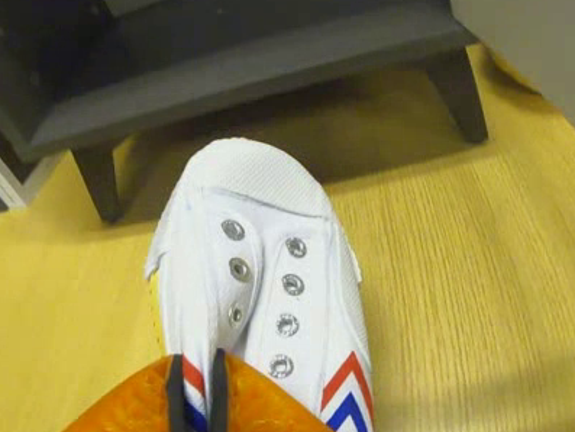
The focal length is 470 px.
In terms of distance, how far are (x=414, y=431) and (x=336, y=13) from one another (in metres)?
0.309

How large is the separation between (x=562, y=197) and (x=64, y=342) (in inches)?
14.00

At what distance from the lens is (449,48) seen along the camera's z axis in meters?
0.262

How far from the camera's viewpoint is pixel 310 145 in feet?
1.232

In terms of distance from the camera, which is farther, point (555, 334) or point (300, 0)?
point (300, 0)

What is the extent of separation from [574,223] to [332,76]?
0.617ft

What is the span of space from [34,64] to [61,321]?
8.95 inches

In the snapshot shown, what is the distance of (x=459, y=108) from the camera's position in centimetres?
32.1

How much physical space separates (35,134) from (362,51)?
0.233 m

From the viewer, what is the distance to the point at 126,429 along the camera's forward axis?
0.321ft

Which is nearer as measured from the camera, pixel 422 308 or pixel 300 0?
pixel 422 308

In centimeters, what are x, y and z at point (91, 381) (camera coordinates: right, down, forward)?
(-12.0, 12.6, 27.1)

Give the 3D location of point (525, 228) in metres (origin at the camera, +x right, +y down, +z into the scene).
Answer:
(0.151, 0.012, 0.274)

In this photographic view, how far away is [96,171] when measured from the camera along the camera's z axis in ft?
1.116

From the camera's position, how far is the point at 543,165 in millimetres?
301

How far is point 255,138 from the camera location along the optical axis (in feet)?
1.310

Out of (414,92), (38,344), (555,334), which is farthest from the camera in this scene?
(414,92)

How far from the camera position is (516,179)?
300mm

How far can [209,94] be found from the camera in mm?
274

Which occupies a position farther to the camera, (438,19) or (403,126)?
(403,126)

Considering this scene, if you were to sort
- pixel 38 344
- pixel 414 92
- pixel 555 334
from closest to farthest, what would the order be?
pixel 555 334 < pixel 38 344 < pixel 414 92

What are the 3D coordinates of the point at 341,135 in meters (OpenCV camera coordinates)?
(0.044, -0.073, 0.375)

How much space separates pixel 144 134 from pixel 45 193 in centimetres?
12.0
